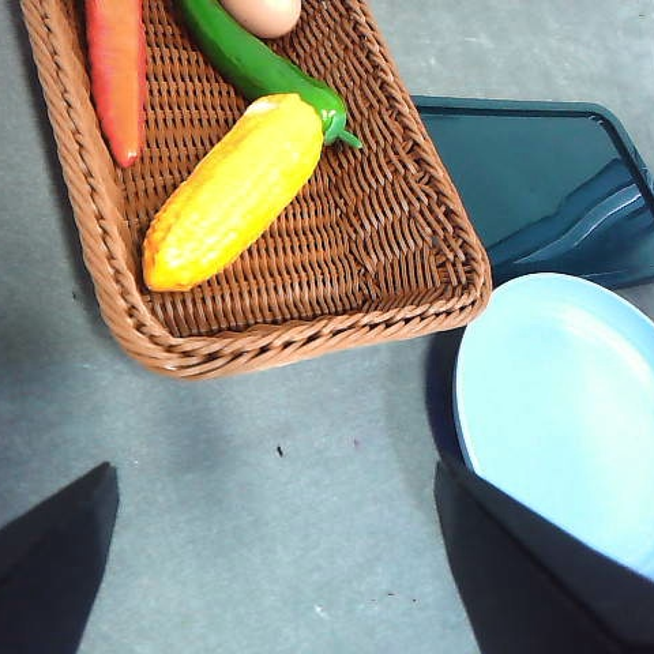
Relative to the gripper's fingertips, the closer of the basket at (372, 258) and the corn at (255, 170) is the corn.
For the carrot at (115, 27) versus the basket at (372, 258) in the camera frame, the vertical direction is up.
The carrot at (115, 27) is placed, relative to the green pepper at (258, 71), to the left in this shot.
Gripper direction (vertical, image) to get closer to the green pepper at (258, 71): up.
